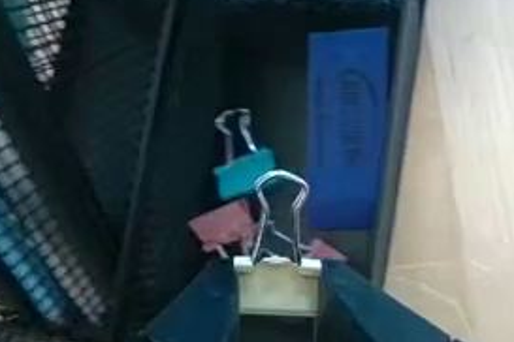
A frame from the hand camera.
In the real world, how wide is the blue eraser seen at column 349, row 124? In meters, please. Roughly 0.020 meters.
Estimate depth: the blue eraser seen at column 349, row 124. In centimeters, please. Roughly 15.9 centimeters.
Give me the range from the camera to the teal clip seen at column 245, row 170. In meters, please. Roughly 0.167 meters.
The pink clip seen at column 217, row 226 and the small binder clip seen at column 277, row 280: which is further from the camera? The pink clip.
